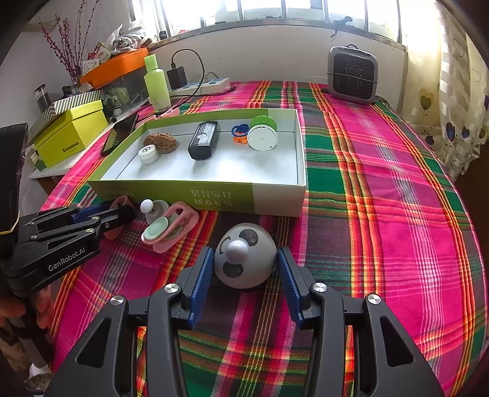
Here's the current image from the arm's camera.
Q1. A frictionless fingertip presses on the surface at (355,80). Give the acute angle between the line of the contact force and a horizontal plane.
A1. 4°

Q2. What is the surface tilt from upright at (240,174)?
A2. 88°

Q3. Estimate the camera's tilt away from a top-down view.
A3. 43°

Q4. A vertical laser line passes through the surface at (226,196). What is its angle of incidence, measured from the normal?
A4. 88°

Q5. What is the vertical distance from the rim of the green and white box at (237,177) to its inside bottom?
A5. 36 millimetres

